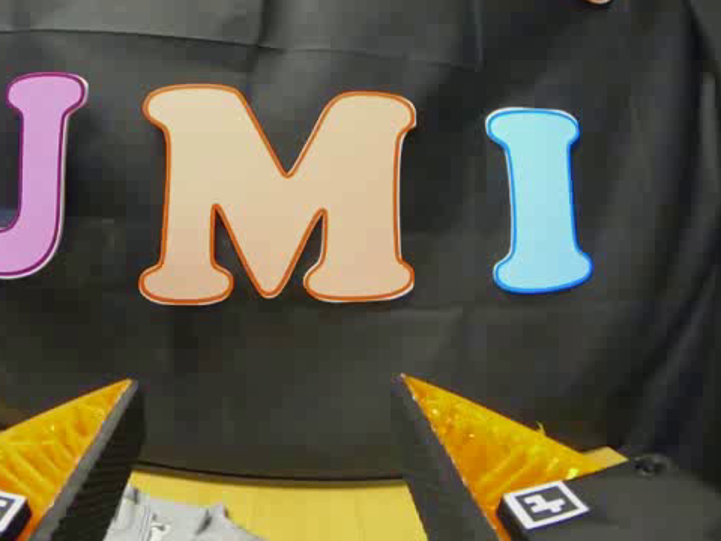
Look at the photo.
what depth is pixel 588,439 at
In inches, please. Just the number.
28.6

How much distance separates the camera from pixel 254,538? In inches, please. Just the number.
19.2

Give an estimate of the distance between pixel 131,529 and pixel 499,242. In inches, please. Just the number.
25.6

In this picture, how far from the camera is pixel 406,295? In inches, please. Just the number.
26.3

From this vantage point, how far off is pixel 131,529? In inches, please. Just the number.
17.5

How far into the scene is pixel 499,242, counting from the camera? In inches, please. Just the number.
27.2

